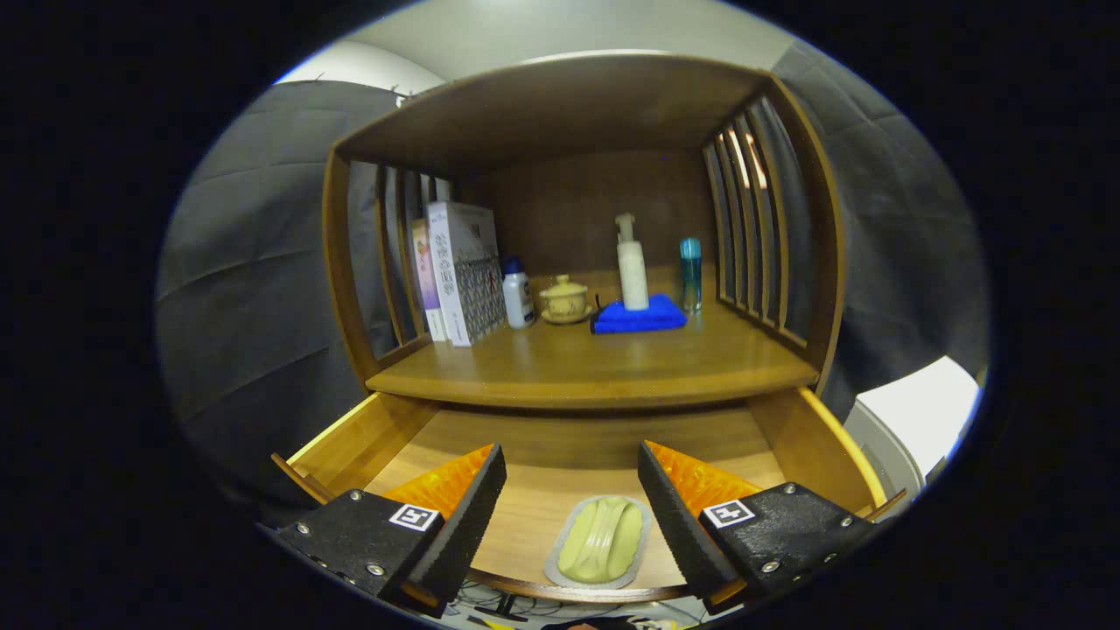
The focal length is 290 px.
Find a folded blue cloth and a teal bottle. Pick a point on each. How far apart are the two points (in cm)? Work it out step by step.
Folded blue cloth: at (639, 317), depth ~ 40.2 cm
Teal bottle: at (690, 273), depth ~ 42.9 cm
Difference in the image plane ~ 12.9 cm
Depth difference = 42.9 - 40.2 = 2.7 cm
Total distance = sqrt(difference in the image plane**2 + depth difference**2) = sqrt(12.9**2 + 2.7**2) = 13.2 cm
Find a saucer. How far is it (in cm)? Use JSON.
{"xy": [567, 318], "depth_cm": 45.9}
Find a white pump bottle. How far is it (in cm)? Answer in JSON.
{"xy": [631, 268], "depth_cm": 45.3}
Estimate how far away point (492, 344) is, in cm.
41.1
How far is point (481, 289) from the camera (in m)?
0.46
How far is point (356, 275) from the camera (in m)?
0.74
